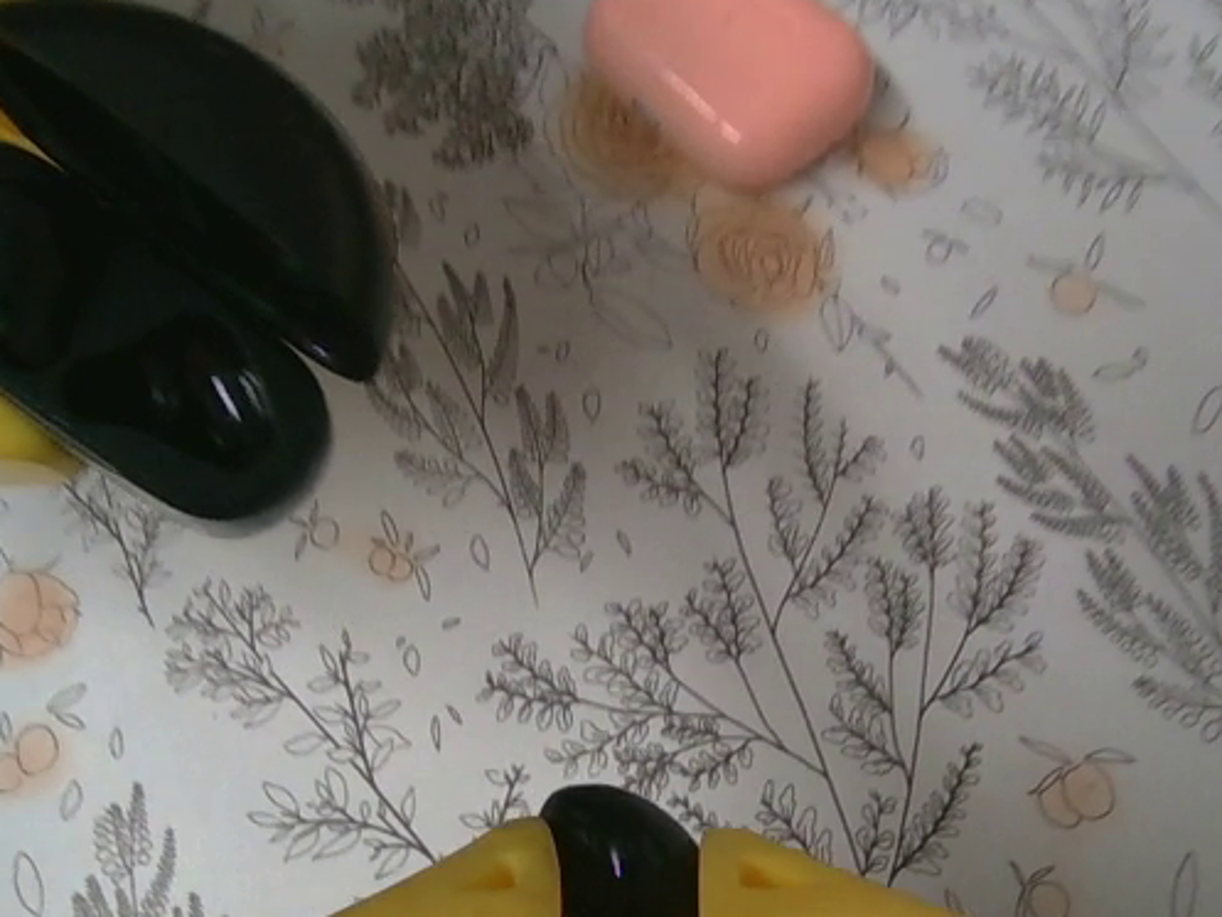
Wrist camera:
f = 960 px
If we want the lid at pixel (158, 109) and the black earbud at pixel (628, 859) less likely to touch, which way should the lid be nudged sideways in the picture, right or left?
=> left
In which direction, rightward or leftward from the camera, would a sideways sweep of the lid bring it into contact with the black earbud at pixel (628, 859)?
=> rightward
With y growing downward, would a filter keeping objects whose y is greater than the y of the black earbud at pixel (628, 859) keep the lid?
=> no
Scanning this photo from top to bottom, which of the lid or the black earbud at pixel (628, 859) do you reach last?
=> the black earbud
